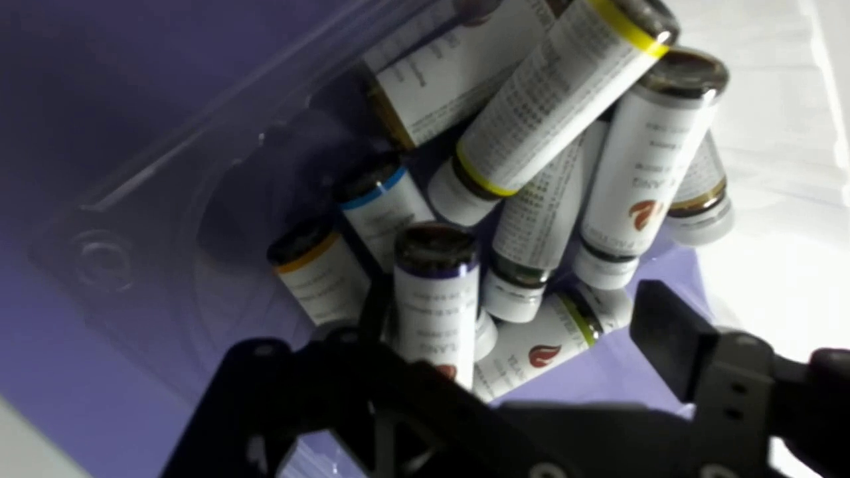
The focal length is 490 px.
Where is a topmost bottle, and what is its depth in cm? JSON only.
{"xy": [609, 38], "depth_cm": 10.7}
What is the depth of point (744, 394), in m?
0.09
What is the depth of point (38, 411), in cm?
18.3
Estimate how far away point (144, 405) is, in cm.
18.8
